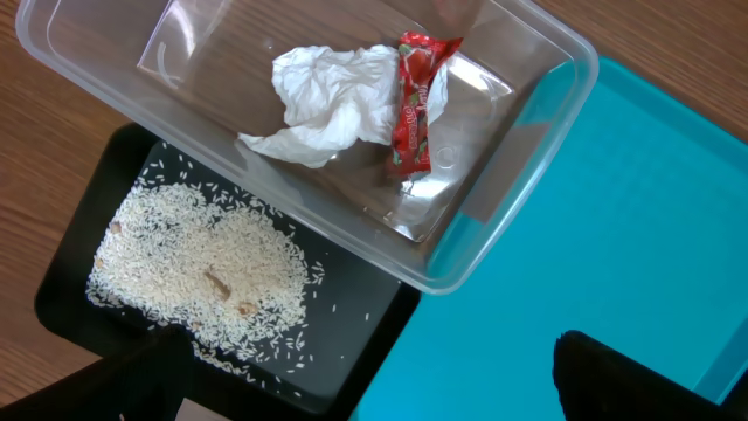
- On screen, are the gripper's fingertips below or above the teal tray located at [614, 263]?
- Below
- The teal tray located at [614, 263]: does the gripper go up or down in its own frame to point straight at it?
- Down
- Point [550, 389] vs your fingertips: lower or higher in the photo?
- Lower
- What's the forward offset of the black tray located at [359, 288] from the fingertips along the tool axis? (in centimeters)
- 20.7 centimeters
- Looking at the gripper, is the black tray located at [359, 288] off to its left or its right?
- Left
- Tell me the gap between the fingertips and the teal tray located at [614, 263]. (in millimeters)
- 332 millimeters
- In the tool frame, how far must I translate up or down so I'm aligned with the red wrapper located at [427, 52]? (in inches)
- 2.1 inches up
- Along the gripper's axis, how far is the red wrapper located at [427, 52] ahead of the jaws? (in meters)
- 0.255 meters
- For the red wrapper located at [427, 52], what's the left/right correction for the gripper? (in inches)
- 1.6 inches right
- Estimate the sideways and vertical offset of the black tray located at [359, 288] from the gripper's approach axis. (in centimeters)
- 1.5 centimeters left and 14.0 centimeters down
